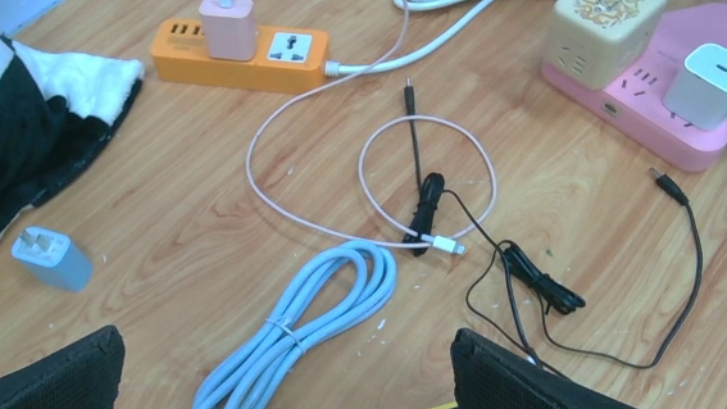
Relative to the end effector, the white charger @ (713, 83) falls on the right.
The Euclidean distance from the gripper fingertips to the pink power strip @ (649, 80) is 412 mm.
